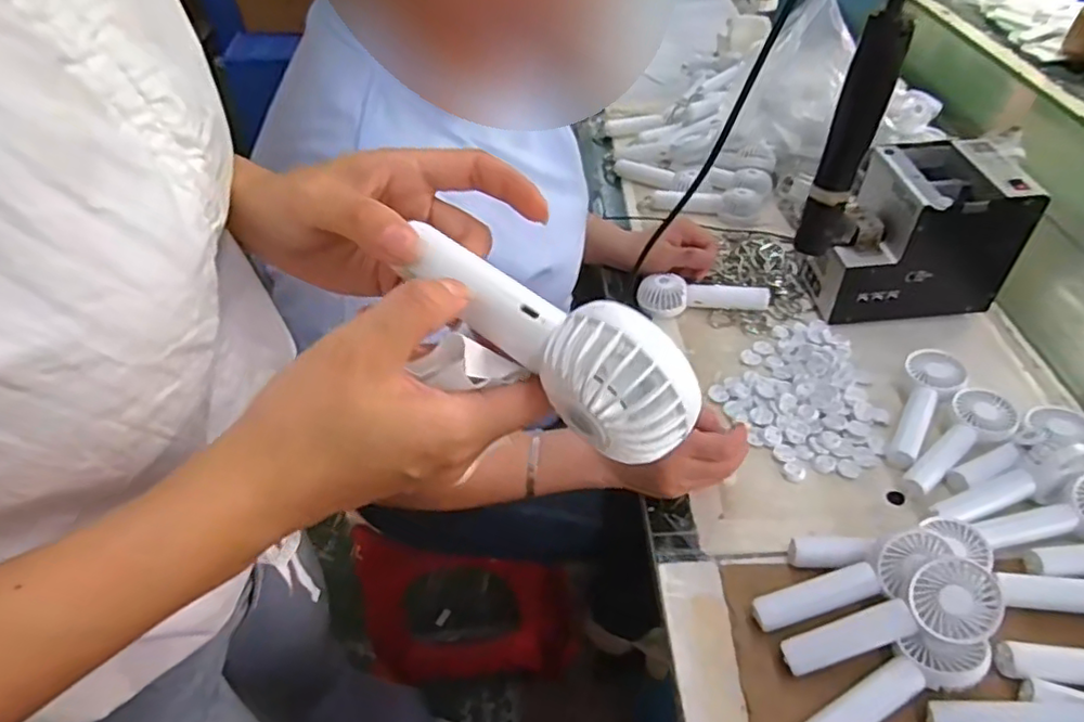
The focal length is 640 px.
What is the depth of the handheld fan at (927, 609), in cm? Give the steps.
Opposite edges: (781, 643), (1004, 603)
True size ≈ 15.8 cm
Size in pixels = √((1004 − 781)² + (643 − 603)²) = 227 px
Distance from the camera = focal length × true size / size in pixels = 640 × 15.8 / 227 = 44.5 cm
